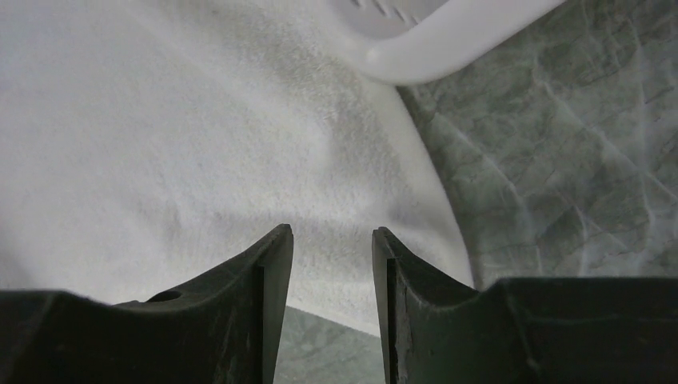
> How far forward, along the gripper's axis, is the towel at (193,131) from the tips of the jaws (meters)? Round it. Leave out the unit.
0.08
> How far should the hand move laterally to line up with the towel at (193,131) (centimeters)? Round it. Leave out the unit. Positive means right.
-9
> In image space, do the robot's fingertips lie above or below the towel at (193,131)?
below
